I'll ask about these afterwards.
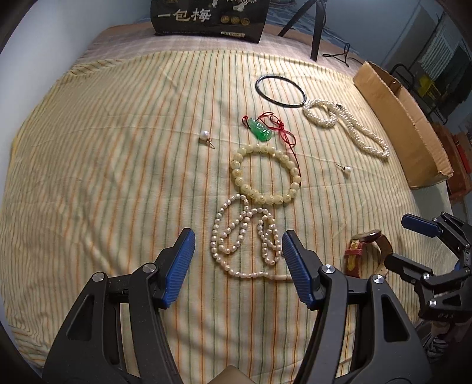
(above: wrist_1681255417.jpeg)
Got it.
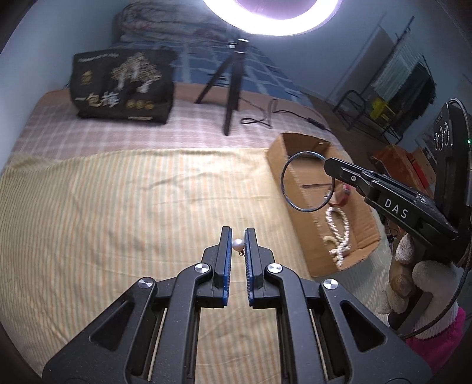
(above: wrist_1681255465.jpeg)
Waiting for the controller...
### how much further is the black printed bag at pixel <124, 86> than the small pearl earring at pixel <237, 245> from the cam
128 millimeters.

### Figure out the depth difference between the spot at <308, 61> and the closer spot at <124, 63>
1203 millimeters.

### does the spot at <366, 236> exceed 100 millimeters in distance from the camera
Yes.

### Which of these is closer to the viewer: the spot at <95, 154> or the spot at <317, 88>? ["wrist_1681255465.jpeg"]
The spot at <95, 154>.

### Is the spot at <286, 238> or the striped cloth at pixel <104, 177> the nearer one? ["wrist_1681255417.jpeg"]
The spot at <286, 238>.

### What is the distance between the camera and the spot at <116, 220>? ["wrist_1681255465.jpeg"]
205 millimeters.

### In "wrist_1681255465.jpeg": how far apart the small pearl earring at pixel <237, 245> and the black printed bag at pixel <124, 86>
331 millimeters.

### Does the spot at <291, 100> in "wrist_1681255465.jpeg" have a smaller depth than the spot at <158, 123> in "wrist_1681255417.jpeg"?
No.

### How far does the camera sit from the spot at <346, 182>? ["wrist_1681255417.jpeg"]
167 millimeters.

